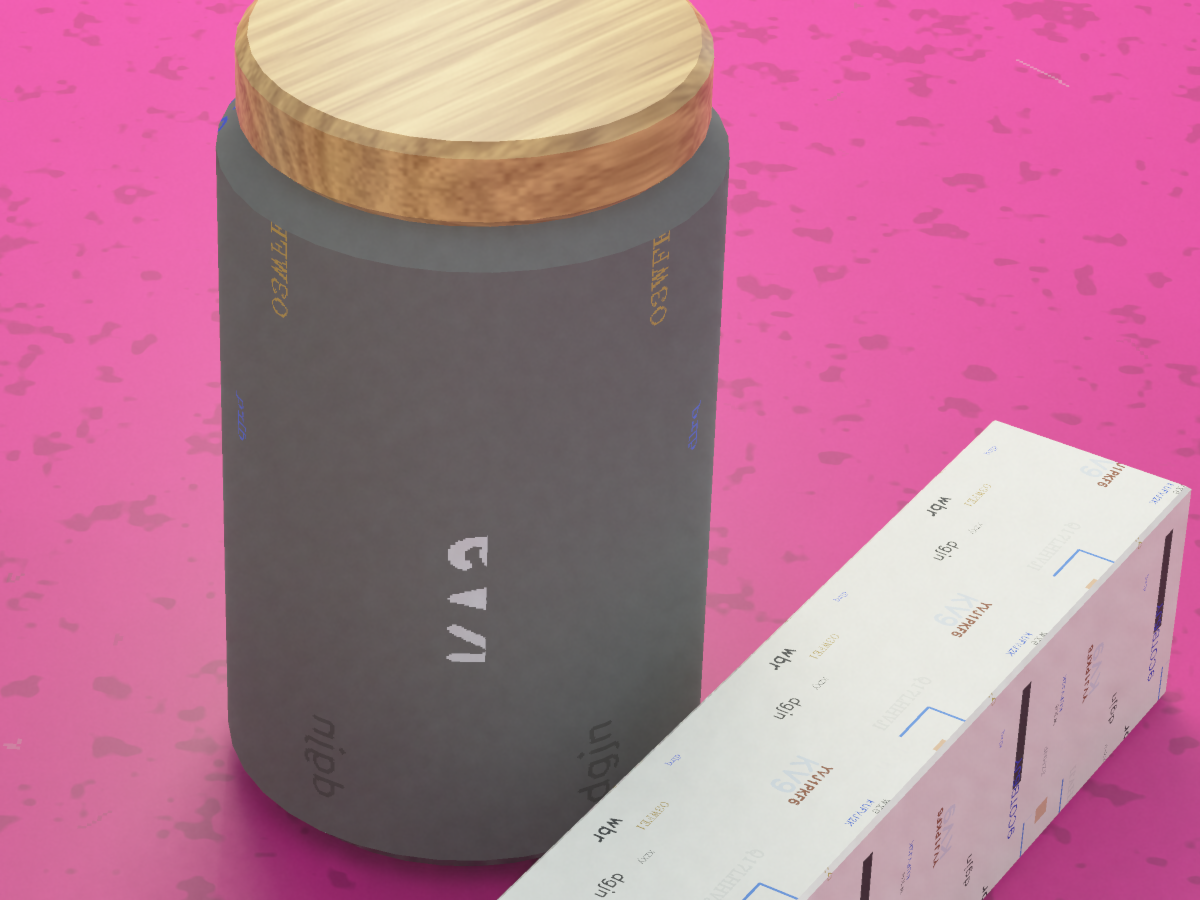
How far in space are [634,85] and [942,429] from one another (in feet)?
0.652

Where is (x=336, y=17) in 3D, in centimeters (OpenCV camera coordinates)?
(-4.2, -6.9, 68.0)

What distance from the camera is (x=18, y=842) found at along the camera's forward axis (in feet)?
2.383

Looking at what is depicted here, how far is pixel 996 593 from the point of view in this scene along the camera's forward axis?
71.7 cm

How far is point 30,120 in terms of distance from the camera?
36.97 inches

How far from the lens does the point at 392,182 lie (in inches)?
25.62

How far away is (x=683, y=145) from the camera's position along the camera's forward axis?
0.667m

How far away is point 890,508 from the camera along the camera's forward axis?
82.0cm

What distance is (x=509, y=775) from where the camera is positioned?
27.85 inches

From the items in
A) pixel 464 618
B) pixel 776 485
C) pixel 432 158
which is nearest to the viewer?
pixel 432 158

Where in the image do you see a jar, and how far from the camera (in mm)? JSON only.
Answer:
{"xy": [466, 407], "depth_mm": 667}

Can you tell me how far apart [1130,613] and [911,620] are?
0.050m

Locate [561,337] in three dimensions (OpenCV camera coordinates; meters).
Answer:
(-0.006, -0.018, 0.663)

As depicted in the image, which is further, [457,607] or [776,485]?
[776,485]

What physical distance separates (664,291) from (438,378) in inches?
1.52

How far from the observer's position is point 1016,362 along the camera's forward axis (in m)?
0.867

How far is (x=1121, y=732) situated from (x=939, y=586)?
5.9 centimetres
